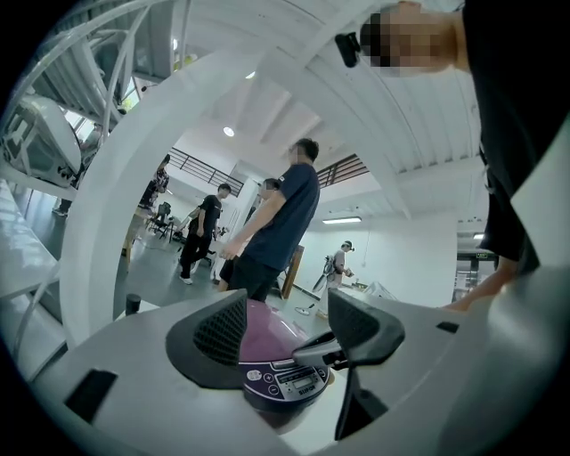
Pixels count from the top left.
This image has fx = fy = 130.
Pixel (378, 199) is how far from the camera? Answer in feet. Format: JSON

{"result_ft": 8.3}

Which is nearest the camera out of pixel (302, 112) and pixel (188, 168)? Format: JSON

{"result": "pixel (302, 112)"}

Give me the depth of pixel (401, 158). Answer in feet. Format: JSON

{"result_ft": 4.8}

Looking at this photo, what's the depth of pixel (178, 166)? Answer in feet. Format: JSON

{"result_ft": 16.0}

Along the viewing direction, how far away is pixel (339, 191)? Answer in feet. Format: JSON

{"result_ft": 9.0}

